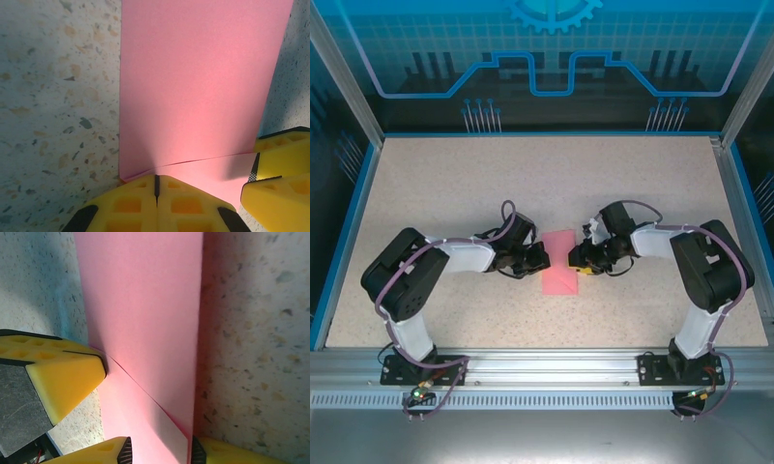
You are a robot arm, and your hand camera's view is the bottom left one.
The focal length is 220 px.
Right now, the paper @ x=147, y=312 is 2 inches from the gripper tips.
